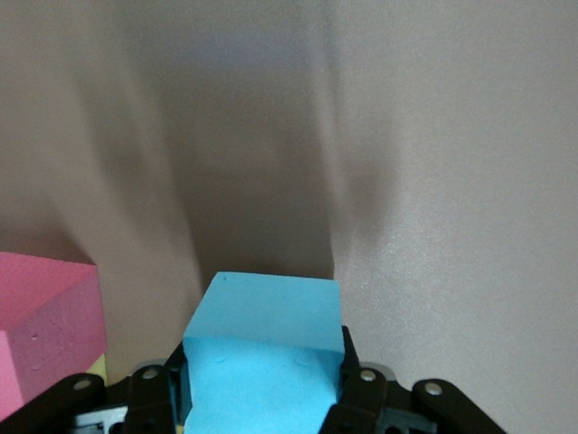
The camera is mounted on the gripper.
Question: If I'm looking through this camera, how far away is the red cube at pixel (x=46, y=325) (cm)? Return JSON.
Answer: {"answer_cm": 16.7}

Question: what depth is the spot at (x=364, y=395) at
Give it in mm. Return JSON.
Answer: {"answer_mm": 103}

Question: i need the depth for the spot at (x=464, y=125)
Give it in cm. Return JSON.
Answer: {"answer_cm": 15.2}

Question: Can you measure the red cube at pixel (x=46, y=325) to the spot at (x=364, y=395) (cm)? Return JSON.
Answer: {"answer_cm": 15.4}

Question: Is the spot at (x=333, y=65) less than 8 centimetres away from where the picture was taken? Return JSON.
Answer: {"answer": false}

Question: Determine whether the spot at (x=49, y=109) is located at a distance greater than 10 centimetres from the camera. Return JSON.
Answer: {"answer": true}

